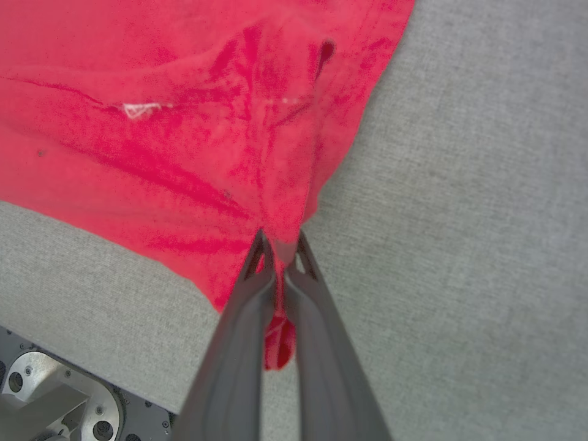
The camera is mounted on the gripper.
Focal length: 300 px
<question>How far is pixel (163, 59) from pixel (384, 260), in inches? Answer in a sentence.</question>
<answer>The straight-line distance between pixel (163, 59) and pixel (384, 260) is 6 in.</answer>
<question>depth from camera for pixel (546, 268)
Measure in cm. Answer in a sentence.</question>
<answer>From the lens, pixel (546, 268) is about 14 cm away.</answer>
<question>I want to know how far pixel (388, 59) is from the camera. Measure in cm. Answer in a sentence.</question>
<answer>Pixel (388, 59) lies at roughly 14 cm from the camera.</answer>
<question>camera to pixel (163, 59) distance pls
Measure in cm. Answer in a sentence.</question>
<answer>From the viewpoint of this photo, pixel (163, 59) is 14 cm away.</answer>
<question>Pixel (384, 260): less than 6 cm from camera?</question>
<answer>Nope.</answer>
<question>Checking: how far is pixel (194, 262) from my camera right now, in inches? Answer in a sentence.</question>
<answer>Pixel (194, 262) lies at roughly 6 in from the camera.</answer>
